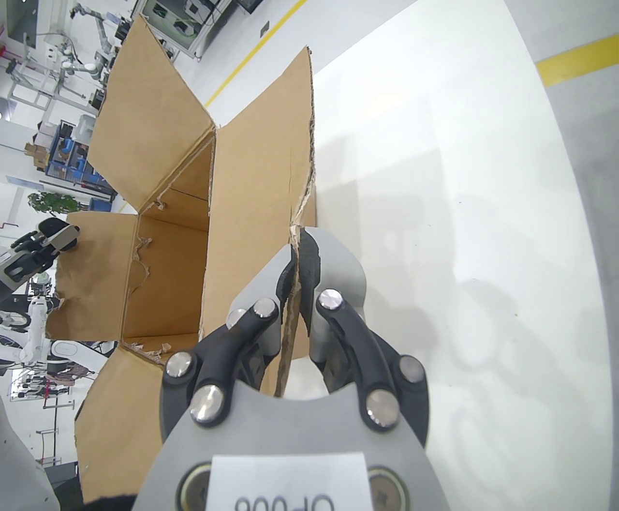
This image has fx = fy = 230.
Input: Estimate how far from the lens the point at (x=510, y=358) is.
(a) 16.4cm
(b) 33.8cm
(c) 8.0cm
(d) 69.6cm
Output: a
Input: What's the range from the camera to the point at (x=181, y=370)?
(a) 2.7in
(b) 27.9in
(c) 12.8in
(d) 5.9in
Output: a
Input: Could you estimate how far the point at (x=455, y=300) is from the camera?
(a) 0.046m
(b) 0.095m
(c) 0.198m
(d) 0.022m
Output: c
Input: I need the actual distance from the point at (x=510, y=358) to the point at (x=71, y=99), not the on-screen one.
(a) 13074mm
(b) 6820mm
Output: b
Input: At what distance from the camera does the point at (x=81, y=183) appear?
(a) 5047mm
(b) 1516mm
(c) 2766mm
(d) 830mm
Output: a
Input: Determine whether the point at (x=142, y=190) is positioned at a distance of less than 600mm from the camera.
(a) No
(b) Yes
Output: b
